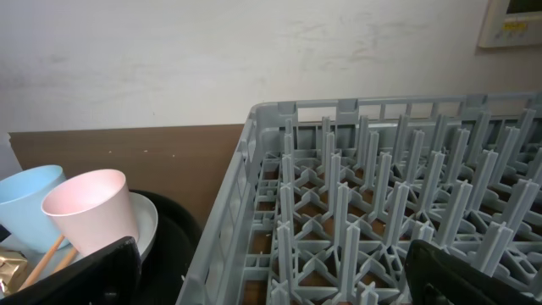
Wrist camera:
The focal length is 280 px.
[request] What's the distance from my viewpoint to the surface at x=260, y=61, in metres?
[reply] 0.571 m
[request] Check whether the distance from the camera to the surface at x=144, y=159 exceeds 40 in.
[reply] no
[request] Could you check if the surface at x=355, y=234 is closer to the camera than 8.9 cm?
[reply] no
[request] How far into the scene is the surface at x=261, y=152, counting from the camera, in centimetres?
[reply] 44.5 cm
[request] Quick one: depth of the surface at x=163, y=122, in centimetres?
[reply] 66.4 cm
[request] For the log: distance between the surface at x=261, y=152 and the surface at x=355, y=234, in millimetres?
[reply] 250 mm
